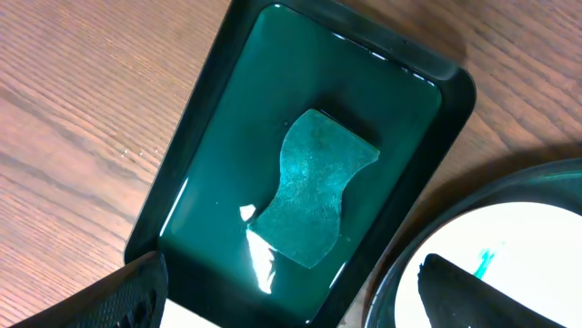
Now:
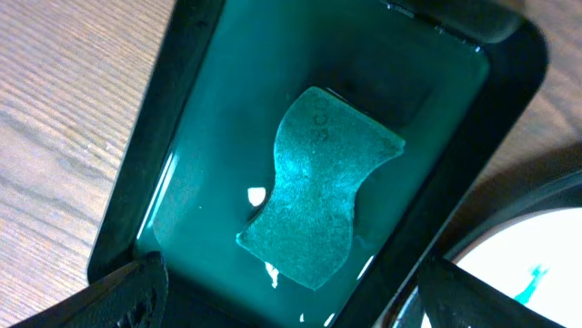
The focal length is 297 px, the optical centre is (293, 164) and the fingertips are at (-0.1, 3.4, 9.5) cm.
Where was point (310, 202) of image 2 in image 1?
[307, 196]
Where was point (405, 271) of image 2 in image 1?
[381, 251]
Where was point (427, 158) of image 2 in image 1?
[398, 165]
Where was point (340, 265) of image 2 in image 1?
[330, 249]
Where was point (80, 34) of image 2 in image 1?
[127, 63]
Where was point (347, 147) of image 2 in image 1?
[337, 154]
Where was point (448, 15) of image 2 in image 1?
[411, 61]
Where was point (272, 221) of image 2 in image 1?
[277, 212]
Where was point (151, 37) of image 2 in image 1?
[184, 67]
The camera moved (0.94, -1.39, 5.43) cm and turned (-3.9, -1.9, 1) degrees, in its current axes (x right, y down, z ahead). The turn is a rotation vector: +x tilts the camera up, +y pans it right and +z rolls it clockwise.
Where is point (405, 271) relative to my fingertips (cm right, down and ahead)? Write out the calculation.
Match in image 1: (381, 251)
Lens distortion: small
Corrected for the turn = (381, 251) rotated by (3.9, 1.9, -1) degrees = (392, 229)
Shift in y = 229 − 271 = -42 px
Pixels from centre = 229 − 164 = 65 px
Depth = (focal length × move down − pixels from centre × move ahead) ÷ shift = (297 × (-1.39) − 65 × 5.43) ÷ (-42) = (-412.83 − 352.95) ÷ (-42) = -765.78 ÷ (-42) = 18.2 cm
Right of the camera = (x − centre x) × depth ÷ focal length = (405 − 293) × 18.2 ÷ 297 = 6.9 cm
Down from the camera = (y − centre y) × depth ÷ focal length = (271 − 164) × 18.2 ÷ 297 = 6.6 cm
From the fingertips = (right, down, depth) − fingertips = (6.9, 6.6, 18.2) − (-0.1, 3.4, 9.5) = (7.0, 3.2, 8.7) cm
Between the fingers? no
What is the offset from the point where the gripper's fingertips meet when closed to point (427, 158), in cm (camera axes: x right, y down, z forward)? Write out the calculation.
Match in image 1: (398, 165)
Lens distortion: small
Corrected for the turn = (398, 165) rotated by (3.9, 1.9, -1) degrees = (409, 143)
Shift in x = 409 − 427 = -18 px
Pixels from centre = 409 − 293 = 116 px
Depth = (focal length × move right − pixels from centre × move ahead) ÷ shift = (297 × 0.94 − 116 × 5.43) ÷ (-18) = (279.18 − 629.88) ÷ (-18) = -350.7 ÷ (-18) = 19.5 cm
Right of the camera = (x − centre x) × depth ÷ focal length = (427 − 293) × 19.5 ÷ 297 = 8.8 cm
Down from the camera = (y − centre y) × depth ÷ focal length = (158 − 164) × 19.5 ÷ 297 = -0.4 cm
From the fingertips = (right, down, depth) − fingertips = (8.8, -0.4, 19.5) − (-0.1, 3.4, 9.5) = (8.9, -3.8, 10.0) cm
Between the fingers? no
